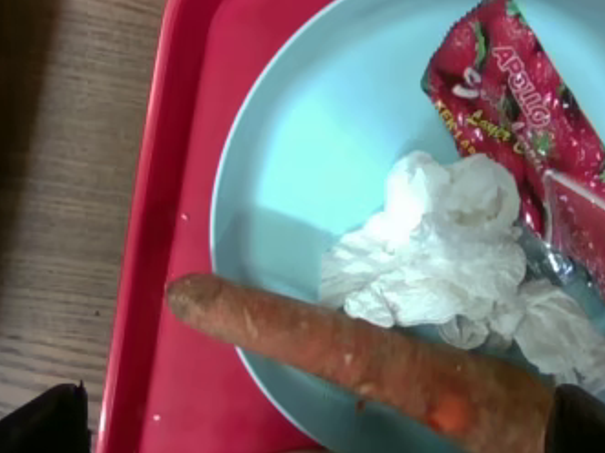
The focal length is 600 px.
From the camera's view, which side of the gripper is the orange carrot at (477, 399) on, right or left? Right.
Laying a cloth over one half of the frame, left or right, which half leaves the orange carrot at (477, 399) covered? Right.
